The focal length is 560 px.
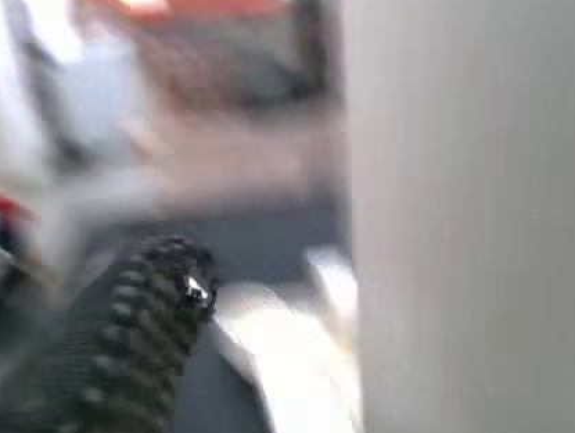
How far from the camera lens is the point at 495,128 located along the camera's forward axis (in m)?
0.04

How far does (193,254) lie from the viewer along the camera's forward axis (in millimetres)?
94

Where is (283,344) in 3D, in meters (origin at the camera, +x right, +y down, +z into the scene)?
(-0.003, 0.088, 0.373)

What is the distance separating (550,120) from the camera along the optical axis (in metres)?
0.04

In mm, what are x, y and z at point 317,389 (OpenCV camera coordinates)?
(19, 108, 338)

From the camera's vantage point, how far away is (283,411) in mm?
325

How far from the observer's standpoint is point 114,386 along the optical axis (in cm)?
7.3

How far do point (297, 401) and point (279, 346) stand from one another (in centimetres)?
4.9

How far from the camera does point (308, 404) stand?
328 millimetres

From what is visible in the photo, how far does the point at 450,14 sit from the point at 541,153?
1.3 cm

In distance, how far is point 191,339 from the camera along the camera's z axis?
0.285 ft

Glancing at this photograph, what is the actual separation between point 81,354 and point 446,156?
0.05 metres

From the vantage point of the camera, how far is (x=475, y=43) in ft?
0.14

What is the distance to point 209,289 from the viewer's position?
9.6 centimetres

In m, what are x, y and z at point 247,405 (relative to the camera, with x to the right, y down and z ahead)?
(-0.025, 0.119, 0.341)
